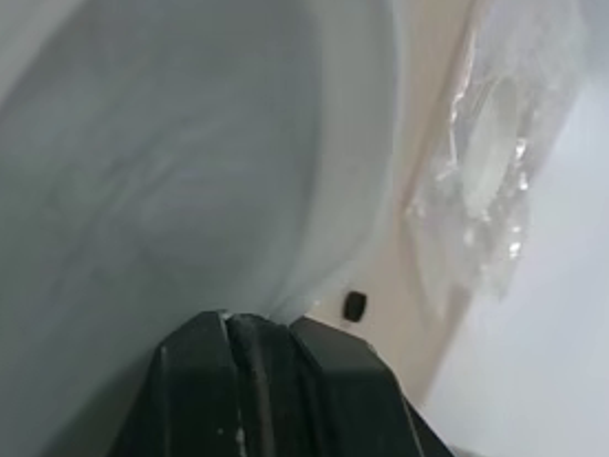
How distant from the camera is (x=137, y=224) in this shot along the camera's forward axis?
90mm

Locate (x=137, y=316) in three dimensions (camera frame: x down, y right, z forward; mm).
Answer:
(10, -18, 94)

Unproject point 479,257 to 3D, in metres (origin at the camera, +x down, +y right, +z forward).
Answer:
(0.023, 0.127, 0.668)

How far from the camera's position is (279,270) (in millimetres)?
110

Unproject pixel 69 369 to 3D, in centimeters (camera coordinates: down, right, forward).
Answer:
(1.5, -2.4, 8.7)

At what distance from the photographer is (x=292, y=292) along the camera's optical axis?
0.11 meters

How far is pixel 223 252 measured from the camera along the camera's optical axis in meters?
0.10

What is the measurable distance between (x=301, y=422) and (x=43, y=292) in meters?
0.03

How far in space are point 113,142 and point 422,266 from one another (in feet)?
1.68

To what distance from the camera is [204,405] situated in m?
0.08

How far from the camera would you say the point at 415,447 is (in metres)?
0.07

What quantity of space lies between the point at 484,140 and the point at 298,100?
52.7cm

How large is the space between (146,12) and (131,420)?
0.04 meters

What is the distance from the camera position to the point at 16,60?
60mm

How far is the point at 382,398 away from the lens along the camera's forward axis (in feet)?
0.25

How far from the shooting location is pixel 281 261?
0.11 meters
